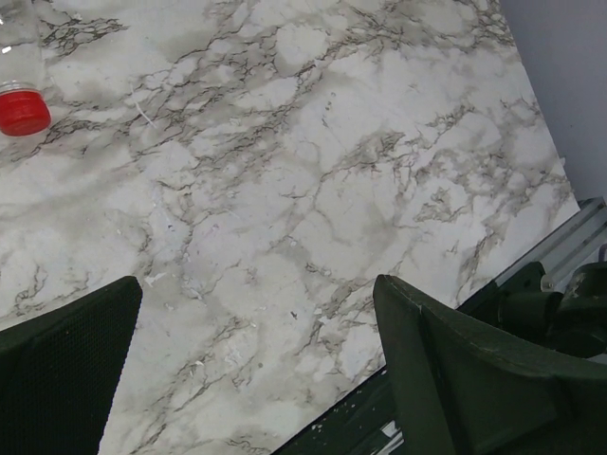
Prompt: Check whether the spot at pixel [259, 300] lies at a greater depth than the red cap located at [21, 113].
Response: yes

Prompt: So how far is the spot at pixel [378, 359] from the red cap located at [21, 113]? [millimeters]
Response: 365mm

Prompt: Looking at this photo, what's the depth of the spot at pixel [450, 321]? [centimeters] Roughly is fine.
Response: 10cm

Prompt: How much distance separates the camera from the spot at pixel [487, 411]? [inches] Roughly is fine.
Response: 3in

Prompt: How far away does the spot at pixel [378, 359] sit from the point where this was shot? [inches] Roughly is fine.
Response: 16in

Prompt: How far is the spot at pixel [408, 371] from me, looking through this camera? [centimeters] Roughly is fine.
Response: 12cm

